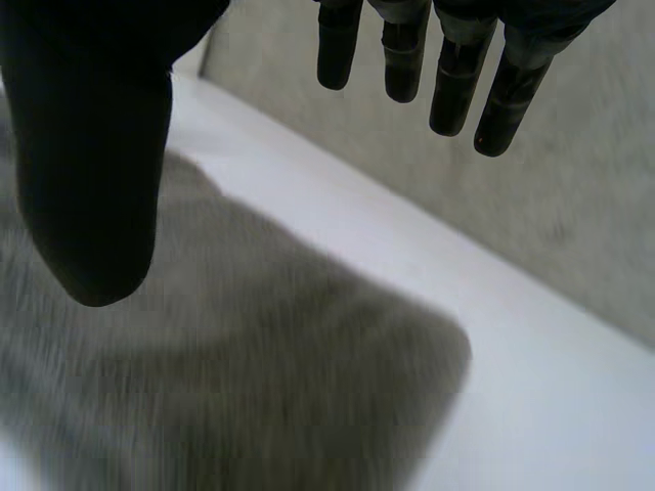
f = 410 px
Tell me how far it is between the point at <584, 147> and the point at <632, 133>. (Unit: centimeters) 5.1 centimeters
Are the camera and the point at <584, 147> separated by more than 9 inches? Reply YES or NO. YES
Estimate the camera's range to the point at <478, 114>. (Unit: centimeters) 58.8 centimeters
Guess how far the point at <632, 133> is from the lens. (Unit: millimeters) 492 millimeters
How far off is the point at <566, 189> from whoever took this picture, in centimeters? 54.0 centimeters
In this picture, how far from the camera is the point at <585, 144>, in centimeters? 52.0 centimeters
